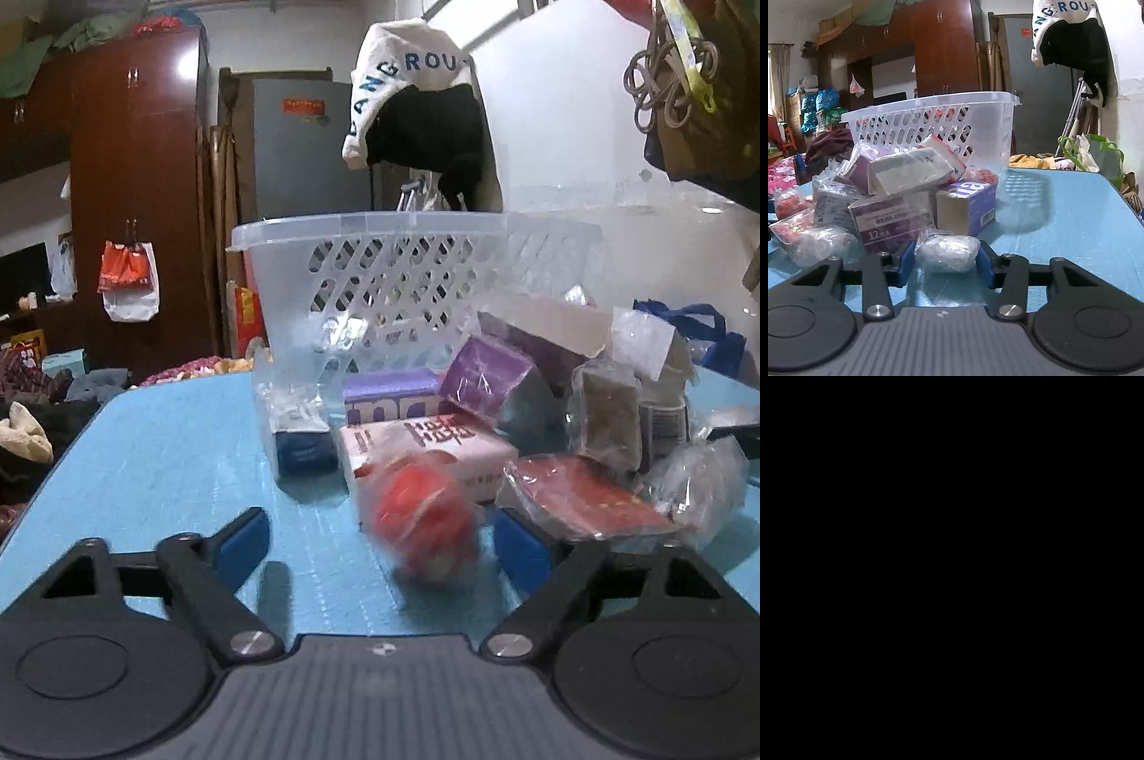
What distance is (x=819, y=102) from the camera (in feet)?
8.789

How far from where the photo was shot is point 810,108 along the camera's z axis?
2781mm

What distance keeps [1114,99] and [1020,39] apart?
177.0 centimetres

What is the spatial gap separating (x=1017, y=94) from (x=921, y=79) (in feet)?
3.800

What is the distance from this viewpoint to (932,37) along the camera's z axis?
7.340 ft

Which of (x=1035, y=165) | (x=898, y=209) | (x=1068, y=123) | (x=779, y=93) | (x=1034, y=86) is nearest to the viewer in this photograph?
(x=898, y=209)

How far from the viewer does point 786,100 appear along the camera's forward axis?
2772 mm

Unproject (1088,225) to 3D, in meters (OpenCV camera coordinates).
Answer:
(0.136, 0.037, 0.200)

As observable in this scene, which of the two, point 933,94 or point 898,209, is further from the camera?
point 933,94

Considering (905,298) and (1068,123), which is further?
(1068,123)

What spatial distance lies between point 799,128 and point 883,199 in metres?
3.774

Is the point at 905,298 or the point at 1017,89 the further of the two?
the point at 1017,89

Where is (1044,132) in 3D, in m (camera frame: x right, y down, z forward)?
(1.063, -0.662, 2.516)

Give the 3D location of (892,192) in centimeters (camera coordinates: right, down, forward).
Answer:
(-4.6, 0.3, 16.2)

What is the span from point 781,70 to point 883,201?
4.210 metres

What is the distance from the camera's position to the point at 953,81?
2.374 m

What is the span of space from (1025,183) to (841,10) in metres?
4.184

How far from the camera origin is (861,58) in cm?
262.5

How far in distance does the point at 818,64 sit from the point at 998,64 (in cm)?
295.2

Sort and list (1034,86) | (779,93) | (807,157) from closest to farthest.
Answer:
1. (807,157)
2. (1034,86)
3. (779,93)

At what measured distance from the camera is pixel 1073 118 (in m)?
1.660

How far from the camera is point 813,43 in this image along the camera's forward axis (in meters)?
2.800

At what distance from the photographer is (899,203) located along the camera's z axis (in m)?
0.169
